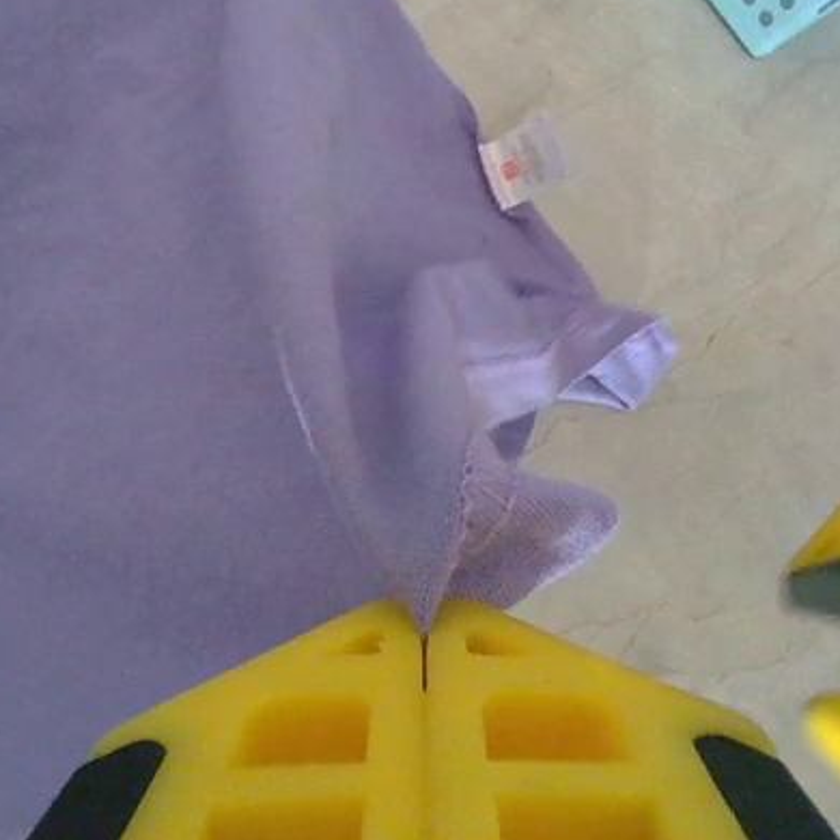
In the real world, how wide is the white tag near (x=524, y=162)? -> 3.1 cm
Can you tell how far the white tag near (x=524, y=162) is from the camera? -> 38.4 cm
